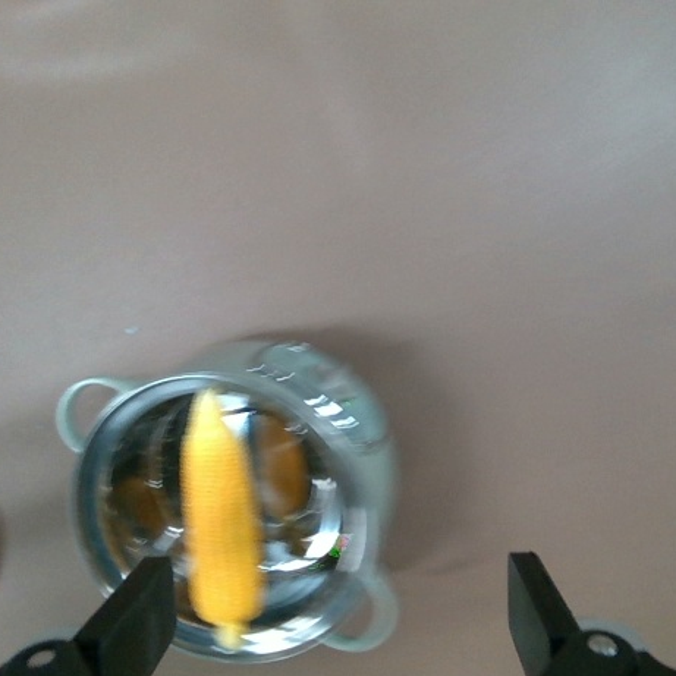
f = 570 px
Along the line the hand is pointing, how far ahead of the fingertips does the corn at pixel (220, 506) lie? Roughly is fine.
25 cm
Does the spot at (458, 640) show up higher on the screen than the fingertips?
no
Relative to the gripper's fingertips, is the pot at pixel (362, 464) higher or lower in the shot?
higher
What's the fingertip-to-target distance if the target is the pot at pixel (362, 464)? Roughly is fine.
27 cm
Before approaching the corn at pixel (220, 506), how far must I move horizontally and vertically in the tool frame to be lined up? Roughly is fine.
11 cm left / 8 cm down
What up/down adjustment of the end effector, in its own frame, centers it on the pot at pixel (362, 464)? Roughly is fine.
6 cm down
